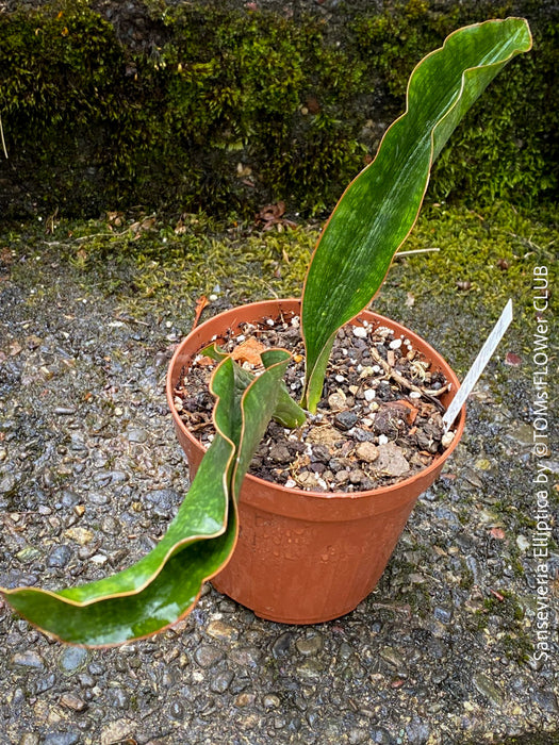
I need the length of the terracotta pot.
roughly 12.9 cm
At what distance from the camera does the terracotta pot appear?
roughly 40.0 cm
